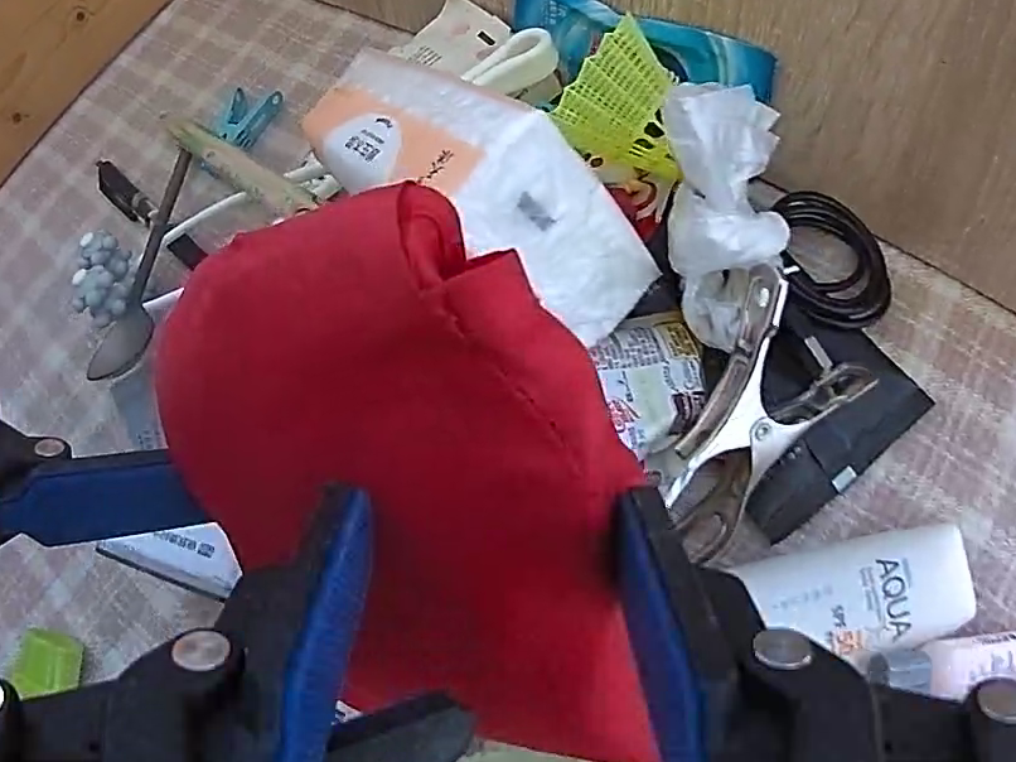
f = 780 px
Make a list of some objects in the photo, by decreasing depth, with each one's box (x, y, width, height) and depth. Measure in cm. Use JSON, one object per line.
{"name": "black coiled cable", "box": [770, 190, 122, 139], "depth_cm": 26.7}
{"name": "yellow mesh object", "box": [552, 15, 129, 167], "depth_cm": 26.6}
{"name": "metal spring clamp", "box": [647, 264, 230, 300], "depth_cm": 23.1}
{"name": "white plastic bag", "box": [662, 83, 127, 268], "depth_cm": 21.8}
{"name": "white sunscreen bottle", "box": [731, 525, 245, 136], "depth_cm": 21.1}
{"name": "white tissue pack", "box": [303, 50, 355, 297], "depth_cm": 20.8}

